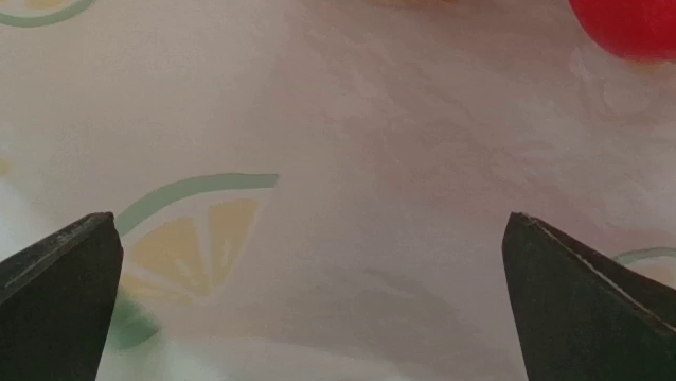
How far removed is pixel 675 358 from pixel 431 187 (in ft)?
0.551

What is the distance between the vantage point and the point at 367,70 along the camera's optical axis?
0.856 feet

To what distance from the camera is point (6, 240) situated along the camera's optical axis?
0.841ft

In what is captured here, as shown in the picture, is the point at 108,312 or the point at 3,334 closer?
the point at 3,334

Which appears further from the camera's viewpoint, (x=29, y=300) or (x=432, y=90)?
(x=432, y=90)

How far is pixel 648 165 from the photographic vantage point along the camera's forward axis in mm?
231

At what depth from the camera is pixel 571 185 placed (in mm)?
240

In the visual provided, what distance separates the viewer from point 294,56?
10.37 inches

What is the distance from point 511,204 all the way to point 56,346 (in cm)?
17.1

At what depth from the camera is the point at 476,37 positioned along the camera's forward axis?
254mm

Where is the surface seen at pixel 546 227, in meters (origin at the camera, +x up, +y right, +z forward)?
(-0.007, 0.040, 0.135)

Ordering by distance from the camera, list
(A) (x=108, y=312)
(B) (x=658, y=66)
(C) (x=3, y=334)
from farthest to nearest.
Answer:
(B) (x=658, y=66), (A) (x=108, y=312), (C) (x=3, y=334)

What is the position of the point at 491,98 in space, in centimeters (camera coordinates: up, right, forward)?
(3.4, 5.6, 25.2)

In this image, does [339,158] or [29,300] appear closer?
[29,300]

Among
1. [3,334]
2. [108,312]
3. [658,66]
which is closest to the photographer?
[3,334]

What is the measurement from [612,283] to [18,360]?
0.090 metres

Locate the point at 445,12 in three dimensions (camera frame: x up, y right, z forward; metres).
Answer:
(0.067, 0.040, 0.256)

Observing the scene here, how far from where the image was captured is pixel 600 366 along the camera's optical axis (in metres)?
0.103

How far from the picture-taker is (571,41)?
243 millimetres

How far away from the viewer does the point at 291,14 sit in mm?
265

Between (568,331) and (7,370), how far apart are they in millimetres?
87

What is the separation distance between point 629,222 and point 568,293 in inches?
5.22

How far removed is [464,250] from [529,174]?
3.7cm
